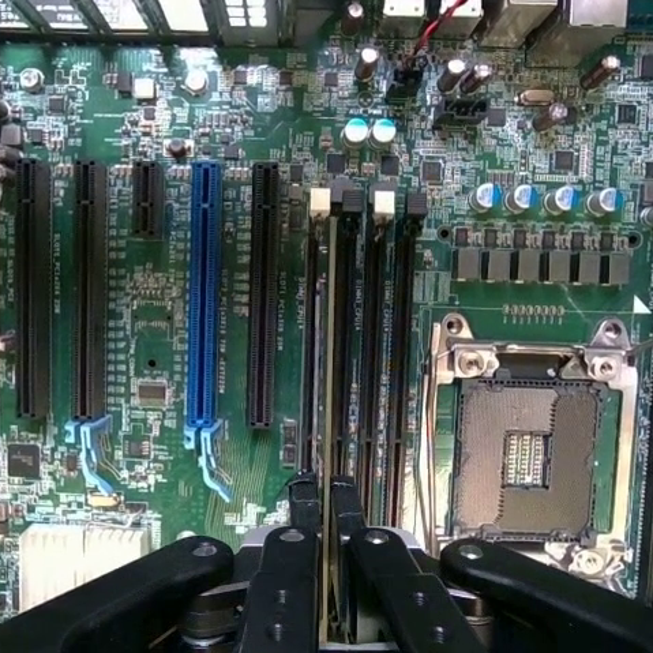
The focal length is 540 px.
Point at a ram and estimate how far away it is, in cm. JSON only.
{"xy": [326, 342], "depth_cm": 18.7}
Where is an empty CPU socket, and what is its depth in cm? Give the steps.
Location: (525, 456)
Edges: (521, 537), (532, 381)
Span in pixels = √((532 - 521)² + (537 - 381)²) = 156 px
Actual span ≈ 5.7 cm
Depth = focal length × actual span / span in pixels = 540 × 5.7 / 156 = 19.7 cm
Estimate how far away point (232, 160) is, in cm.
18.8
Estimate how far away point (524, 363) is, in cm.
18.8
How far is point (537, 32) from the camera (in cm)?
17.1
